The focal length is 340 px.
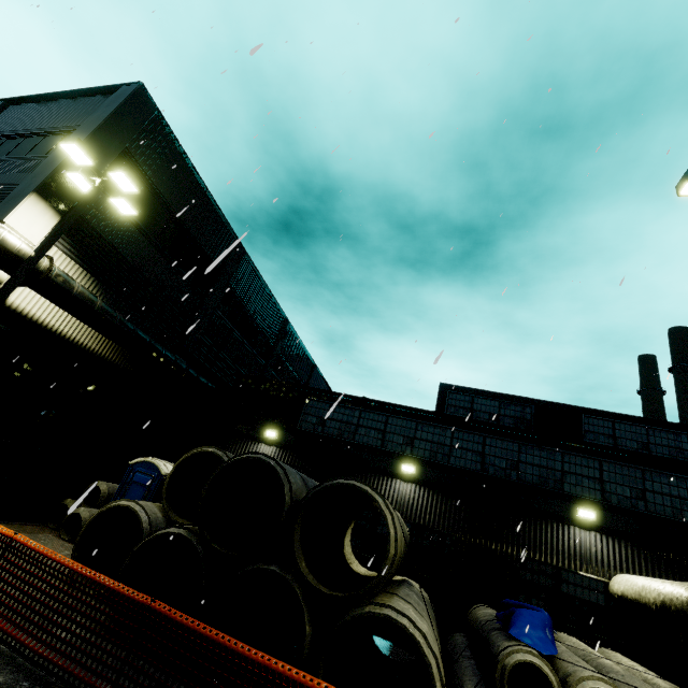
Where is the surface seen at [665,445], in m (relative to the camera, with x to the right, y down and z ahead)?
(13.77, 4.34, 14.71)

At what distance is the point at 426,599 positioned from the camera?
891 cm

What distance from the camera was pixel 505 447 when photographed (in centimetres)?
1320

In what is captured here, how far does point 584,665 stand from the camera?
632cm

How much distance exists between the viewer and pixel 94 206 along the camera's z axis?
12297mm

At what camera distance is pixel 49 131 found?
43.0ft

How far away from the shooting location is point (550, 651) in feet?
20.8

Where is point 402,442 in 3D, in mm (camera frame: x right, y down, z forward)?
(2399, 4028, 14086)

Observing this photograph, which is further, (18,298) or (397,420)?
(397,420)

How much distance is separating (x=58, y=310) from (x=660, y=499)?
21.2 m

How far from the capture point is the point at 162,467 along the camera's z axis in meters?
11.4

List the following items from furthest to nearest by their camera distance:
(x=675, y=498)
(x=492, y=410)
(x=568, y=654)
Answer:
(x=492, y=410), (x=675, y=498), (x=568, y=654)

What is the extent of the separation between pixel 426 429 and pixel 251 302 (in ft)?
45.3

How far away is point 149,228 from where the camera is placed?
578 inches

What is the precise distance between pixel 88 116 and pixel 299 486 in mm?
15609

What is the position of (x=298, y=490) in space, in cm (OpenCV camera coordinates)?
(-97, 312, 732)

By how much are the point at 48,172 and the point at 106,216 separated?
2.13 m

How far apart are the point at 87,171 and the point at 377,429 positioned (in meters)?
14.2

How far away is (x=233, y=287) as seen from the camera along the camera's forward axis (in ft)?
66.7

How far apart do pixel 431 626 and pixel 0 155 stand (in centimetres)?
2060

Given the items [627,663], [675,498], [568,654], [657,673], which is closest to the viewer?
[568,654]

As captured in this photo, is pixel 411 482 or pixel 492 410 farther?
pixel 492 410

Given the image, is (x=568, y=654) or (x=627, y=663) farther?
(x=627, y=663)
